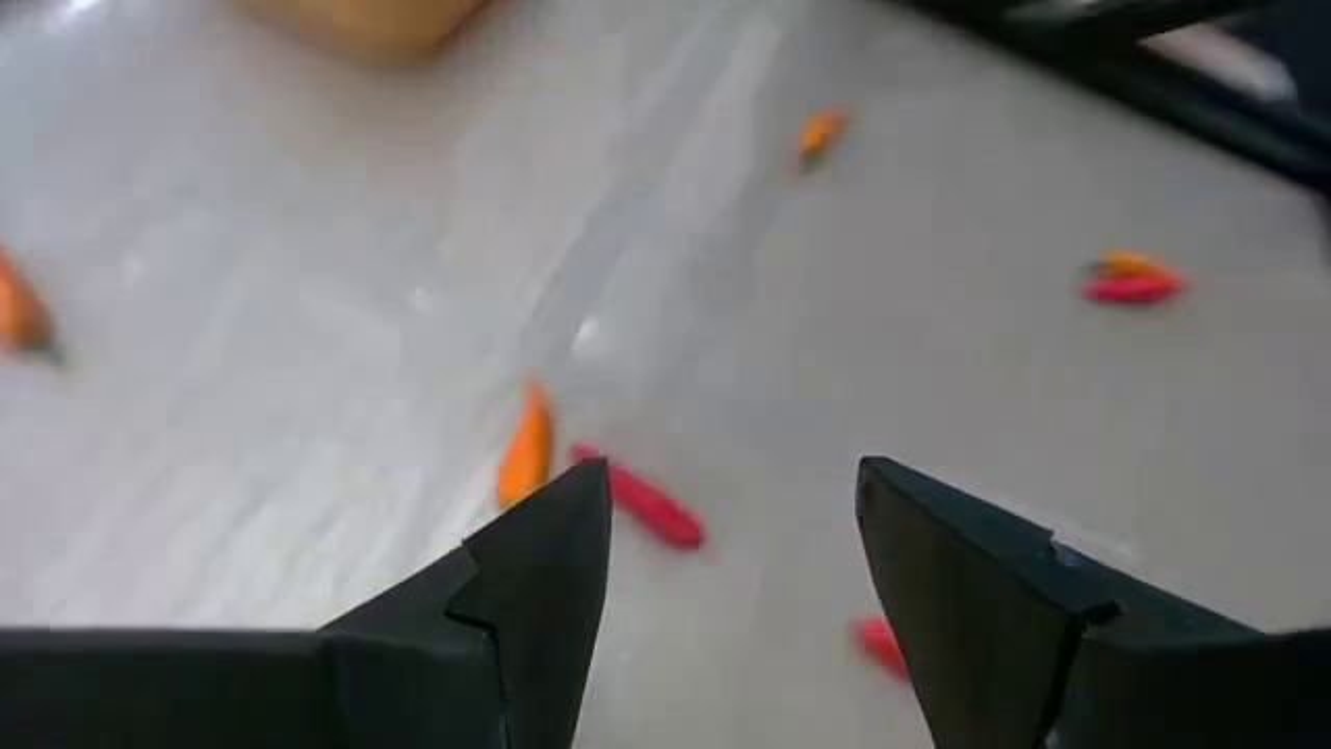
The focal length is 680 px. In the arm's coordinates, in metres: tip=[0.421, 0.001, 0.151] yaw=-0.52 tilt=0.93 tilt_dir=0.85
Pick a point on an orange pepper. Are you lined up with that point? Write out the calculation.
Orange pepper: pixel (527, 450)
Where the gripper would land if lowered straight down: (591, 656)
Offset right in the picture ≈ -0.030 m
Offset up in the picture ≈ 0.068 m
Picture right, in the arm's axes = (cos(yaw), sin(yaw)) = (cos(-0.52), sin(-0.52)) = (0.868, -0.497)
Picture up, in the arm's axes = (-sin(yaw), cos(yaw)) = (0.497, 0.868)
Move = offset right × picture right + offset up × picture up = -0.030 × (0.868, -0.497) + 0.068 × (0.497, 0.868) = (0.008, 0.074) m
Goal = tip + move = (0.421, 0.001) + (0.008, 0.074) = (0.429, 0.075) m
Distance to move = √(0.008² + 0.074²) = 0.074 m
Lined up (within 0.02 m)? 0.074 ≥ 0.02, so no
